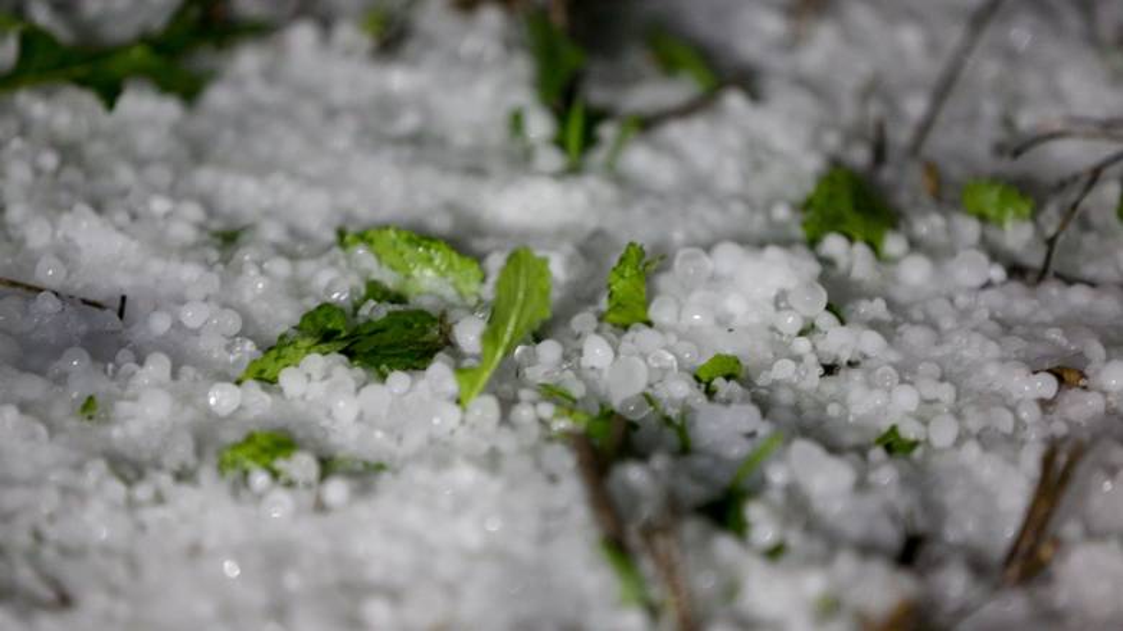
Give me the width of the bare twig at (x=1041, y=515), please. (Unit: mm) Just the number.
Answer:
5
What's the distance to the bare twig at (x=1041, y=515) from the camera position, in mm? Just the number.
Answer:
334
How far away from the viewer does the clump of green foliage at (x=354, y=342) sit, in mm? Just the number.
Answer:
368
